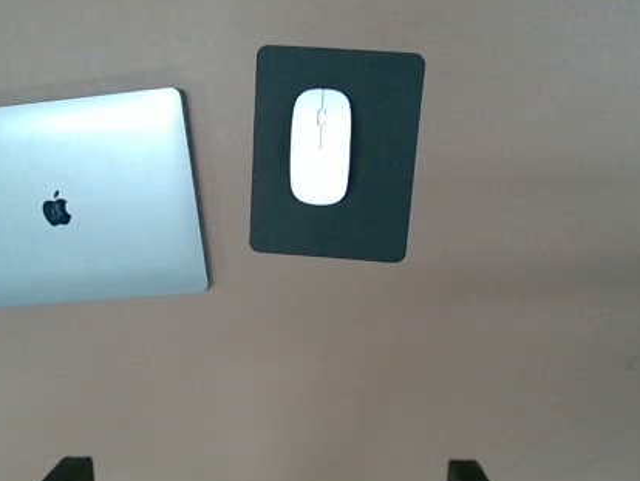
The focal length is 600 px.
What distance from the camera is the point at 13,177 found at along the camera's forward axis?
0.62 meters

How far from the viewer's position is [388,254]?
24.78 inches

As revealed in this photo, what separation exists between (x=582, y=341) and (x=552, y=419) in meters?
0.10

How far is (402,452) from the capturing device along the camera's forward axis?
678mm

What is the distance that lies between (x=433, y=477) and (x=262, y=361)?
241mm

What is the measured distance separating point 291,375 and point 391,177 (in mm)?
243

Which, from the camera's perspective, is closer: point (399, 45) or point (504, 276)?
point (399, 45)

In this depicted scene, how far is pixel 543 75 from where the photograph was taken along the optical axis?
0.59 metres

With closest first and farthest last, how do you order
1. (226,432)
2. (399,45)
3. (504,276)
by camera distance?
(399,45)
(504,276)
(226,432)

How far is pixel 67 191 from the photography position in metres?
0.62

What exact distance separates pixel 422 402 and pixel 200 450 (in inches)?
10.38

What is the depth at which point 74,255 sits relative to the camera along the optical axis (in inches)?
25.04

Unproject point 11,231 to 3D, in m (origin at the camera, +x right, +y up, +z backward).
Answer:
(-0.331, 0.010, -0.634)

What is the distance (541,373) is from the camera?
65.1 centimetres

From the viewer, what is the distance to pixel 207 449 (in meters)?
0.69

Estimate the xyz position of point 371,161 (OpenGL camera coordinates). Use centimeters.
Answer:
(5.2, 7.9, -61.0)

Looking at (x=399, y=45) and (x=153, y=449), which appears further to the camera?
(x=153, y=449)

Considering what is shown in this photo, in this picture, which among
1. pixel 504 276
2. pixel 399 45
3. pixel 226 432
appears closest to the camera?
pixel 399 45

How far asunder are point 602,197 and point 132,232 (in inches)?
19.03

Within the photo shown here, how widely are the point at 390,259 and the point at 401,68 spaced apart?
191mm

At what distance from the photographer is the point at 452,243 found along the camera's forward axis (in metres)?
0.62

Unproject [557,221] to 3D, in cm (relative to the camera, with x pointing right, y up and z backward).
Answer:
(24.2, 1.8, -61.6)
